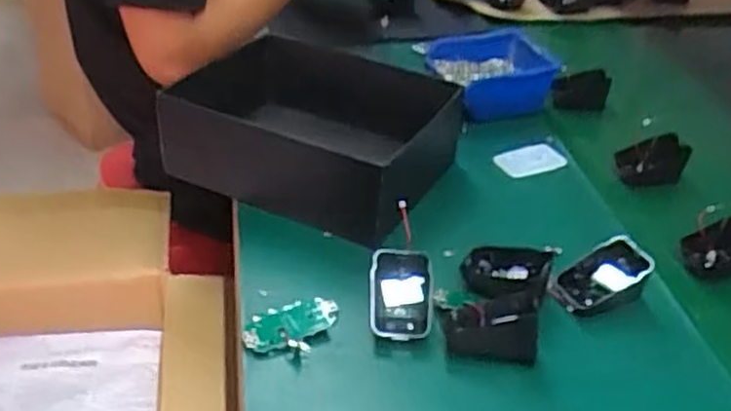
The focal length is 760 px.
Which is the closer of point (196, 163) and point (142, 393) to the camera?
point (196, 163)

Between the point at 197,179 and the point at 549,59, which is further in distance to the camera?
the point at 549,59

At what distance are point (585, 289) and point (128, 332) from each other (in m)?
0.479

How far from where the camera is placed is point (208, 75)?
79.5 centimetres

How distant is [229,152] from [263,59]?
0.150 m

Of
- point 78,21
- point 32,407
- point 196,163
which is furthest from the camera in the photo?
point 78,21

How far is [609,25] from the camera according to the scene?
1.061 m

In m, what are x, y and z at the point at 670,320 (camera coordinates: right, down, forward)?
(0.232, 0.088, 0.574)

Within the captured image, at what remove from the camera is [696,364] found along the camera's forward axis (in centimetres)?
53.4

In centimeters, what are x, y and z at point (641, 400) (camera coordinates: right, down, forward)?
(18.8, 13.3, 51.3)

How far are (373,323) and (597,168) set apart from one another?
1.485ft

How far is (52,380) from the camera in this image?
30.26 inches

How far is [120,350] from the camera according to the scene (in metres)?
0.794

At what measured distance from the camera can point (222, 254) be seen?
1065 mm

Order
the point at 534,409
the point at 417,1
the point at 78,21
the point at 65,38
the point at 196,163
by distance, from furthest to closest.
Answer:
the point at 65,38, the point at 417,1, the point at 78,21, the point at 196,163, the point at 534,409

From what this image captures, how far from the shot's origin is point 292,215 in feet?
2.188

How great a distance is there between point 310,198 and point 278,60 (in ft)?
0.587

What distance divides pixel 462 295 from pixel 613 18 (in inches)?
24.74

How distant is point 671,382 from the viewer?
0.524m

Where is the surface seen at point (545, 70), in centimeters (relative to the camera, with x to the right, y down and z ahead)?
(19.1, -14.3, 80.3)

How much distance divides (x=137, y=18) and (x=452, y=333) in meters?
0.475

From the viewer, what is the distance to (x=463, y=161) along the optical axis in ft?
2.556

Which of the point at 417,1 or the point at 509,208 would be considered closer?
the point at 509,208
